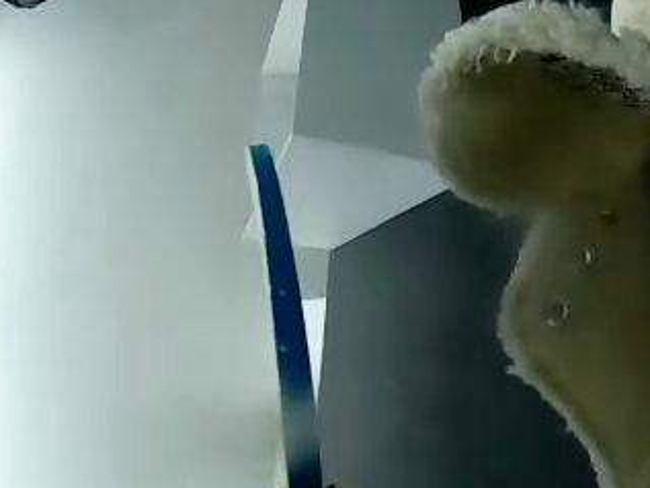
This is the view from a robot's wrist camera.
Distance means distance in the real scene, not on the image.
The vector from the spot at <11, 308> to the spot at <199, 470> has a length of 88 cm.
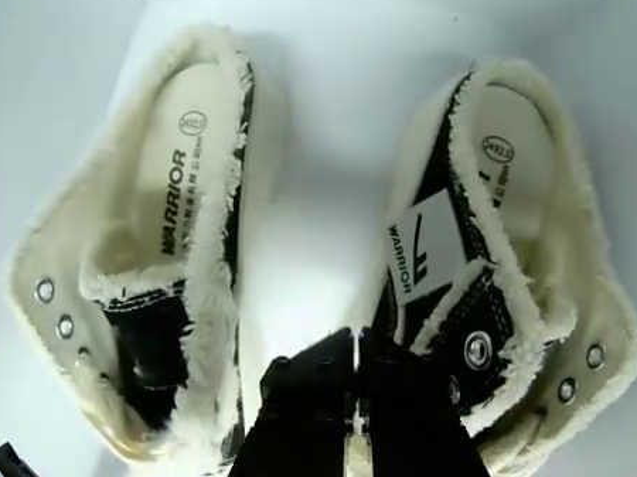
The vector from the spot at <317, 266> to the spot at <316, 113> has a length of 8 cm.
